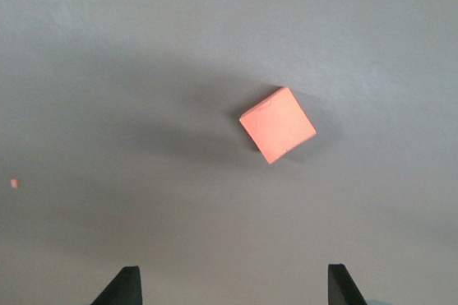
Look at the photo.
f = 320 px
The orange block sits 0.347 m from the camera.
The orange block is roughly 0.062 m across.
